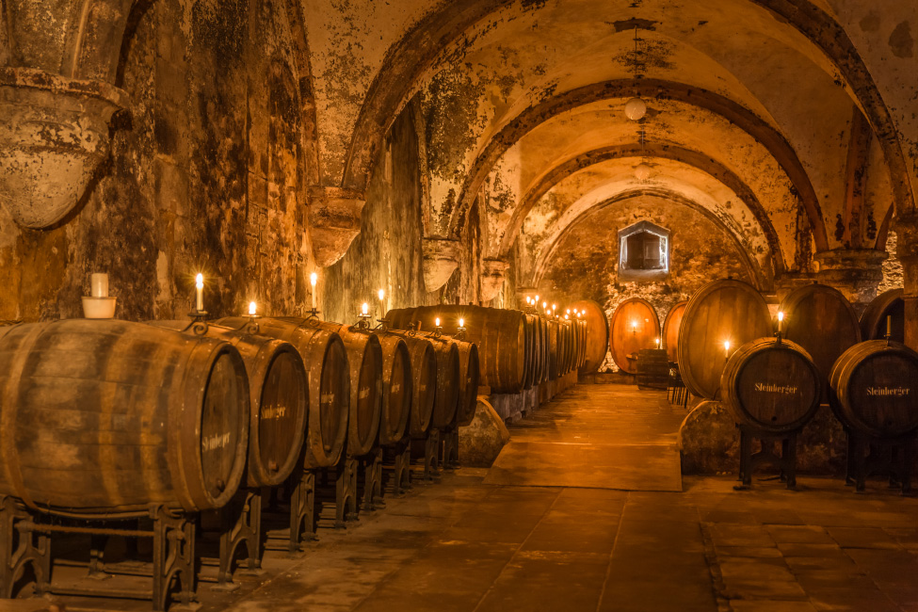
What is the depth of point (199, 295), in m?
3.627
